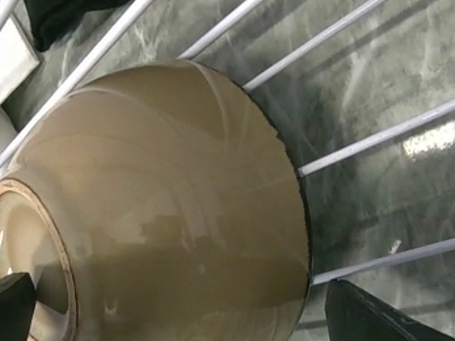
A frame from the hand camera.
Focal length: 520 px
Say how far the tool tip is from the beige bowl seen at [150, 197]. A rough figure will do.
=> ~3 centimeters.
